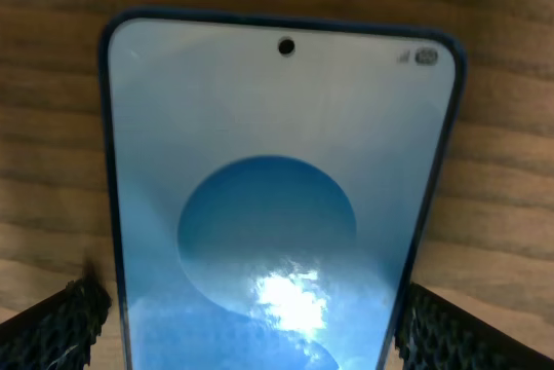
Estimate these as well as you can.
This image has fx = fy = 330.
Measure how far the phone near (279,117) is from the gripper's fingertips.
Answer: Looks like 2.1 in.
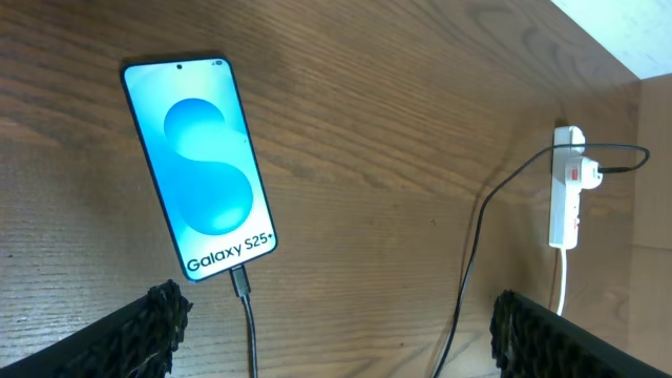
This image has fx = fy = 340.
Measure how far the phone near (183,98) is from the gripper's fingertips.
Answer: Looks like 8.0 in.
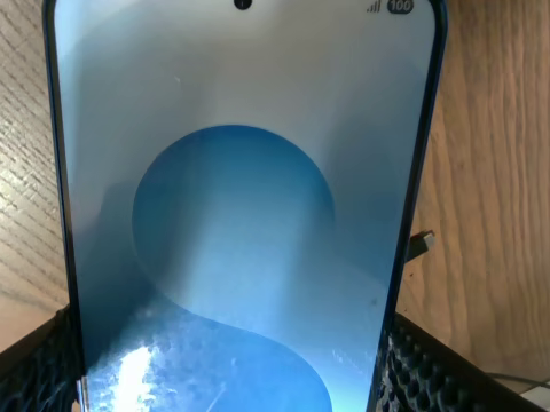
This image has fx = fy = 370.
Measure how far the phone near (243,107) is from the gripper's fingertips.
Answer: Looks like 2.3 in.
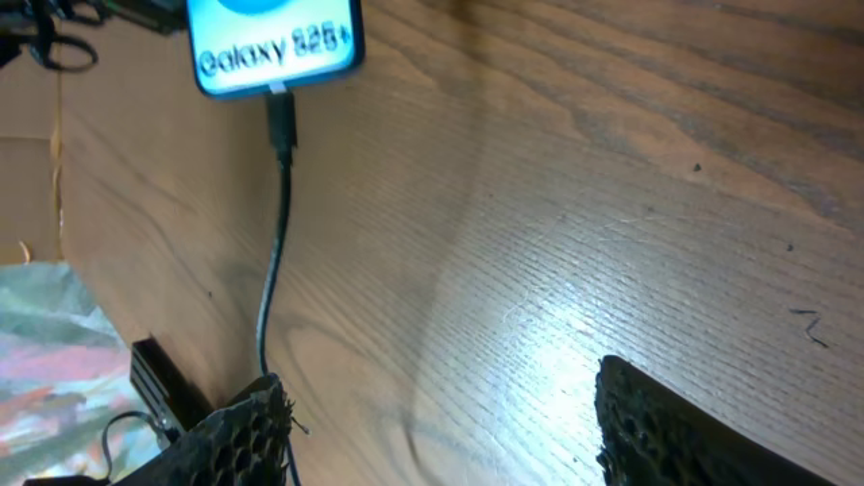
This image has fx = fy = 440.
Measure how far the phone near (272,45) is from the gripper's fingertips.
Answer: Looks like 5.8 in.
